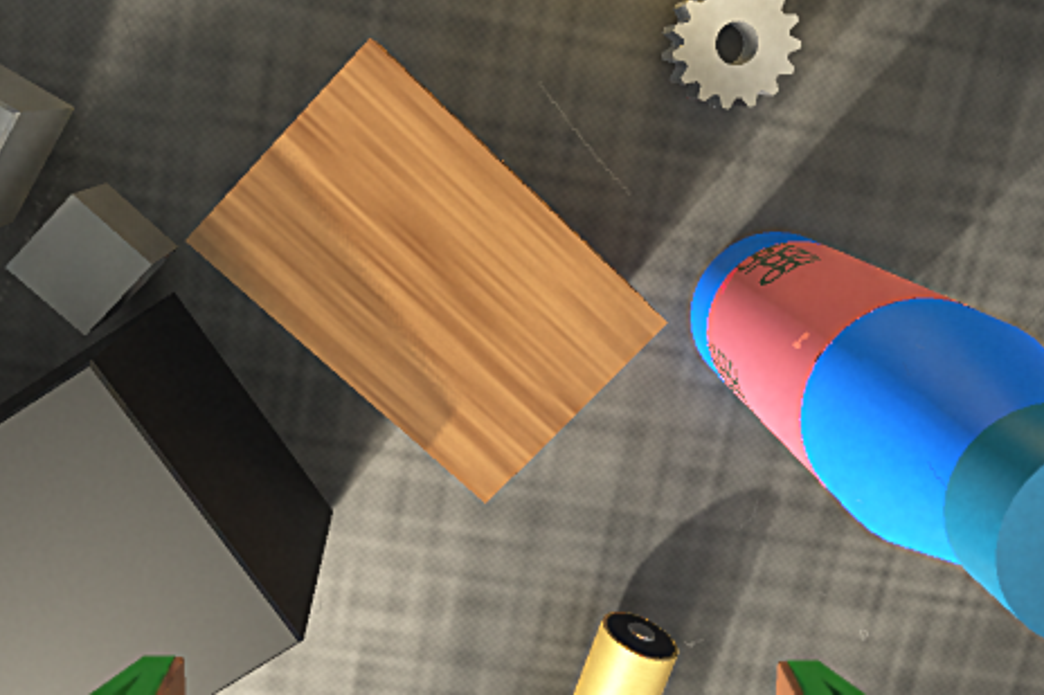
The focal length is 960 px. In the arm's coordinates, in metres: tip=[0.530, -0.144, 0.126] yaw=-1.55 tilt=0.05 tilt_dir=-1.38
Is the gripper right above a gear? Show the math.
Gear: at (757, 43)
Going straight down, the gripper lands at: (458, 408)
Offset right in the picture ≈ 0.071 m
Offset up in the picture ≈ 0.078 m
Picture right, in the arm's axes = (cos(yaw), sin(yaw)) = (cos(-1.55), sin(-1.55)) = (0.021, -1.000)
Picture up, in the arm's axes = (-sin(yaw), cos(yaw)) = (1.000, 0.021)
Move = offset right × picture right + offset up × picture up = 0.071 × (0.021, -1.000) + 0.078 × (1.000, 0.021) = (0.079, -0.069) m
Target = tip + move = (0.530, -0.144) + (0.079, -0.069) = (0.609, -0.213) m
Distance to move = √(0.079² + (-0.069)²) = 0.105 m
Lined up (within 0.02 m)? 0.105 ≥ 0.02, so no
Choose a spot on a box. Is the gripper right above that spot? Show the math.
Box: at (106, 527)
Going straight down, the gripper lands at: (458, 408)
Offset right in the picture ≈ -0.070 m
Offset up in the picture ≈ -0.017 m
Picture right, in the arm's axes = (cos(yaw), sin(yaw)) = (cos(-1.55), sin(-1.55)) = (0.021, -1.000)
Picture up, in the arm's axes = (-sin(yaw), cos(yaw)) = (1.000, 0.021)
Move = offset right × picture right + offset up × picture up = -0.070 × (0.021, -1.000) + (-0.017) × (1.000, 0.021) = (-0.018, 0.070) m
Target = tip + move = (0.530, -0.144) + (-0.018, 0.070) = (0.512, -0.074) m
Distance to move = √((-0.018)² + 0.070²) = 0.072 m
Lined up (within 0.02 m)? 0.072 ≥ 0.02, so no
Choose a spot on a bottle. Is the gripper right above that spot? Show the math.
Bottle: at (892, 403)
Going straight down, the gripper lands at: (458, 408)
Offset right in the picture ≈ 0.066 m
Offset up in the picture ≈ 0.019 m
Picture right, in the arm's axes = (cos(yaw), sin(yaw)) = (cos(-1.55), sin(-1.55)) = (0.021, -1.000)
Picture up, in the arm's axes = (-sin(yaw), cos(yaw)) = (1.000, 0.021)
Move = offset right × picture right + offset up × picture up = 0.066 × (0.021, -1.000) + 0.019 × (1.000, 0.021) = (0.020, -0.066) m
Target = tip + move = (0.530, -0.144) + (0.020, -0.066) = (0.550, -0.210) m
Distance to move = √(0.020² + (-0.066)²) = 0.069 m
Lined up (within 0.02 m)? 0.069 ≥ 0.02, so no
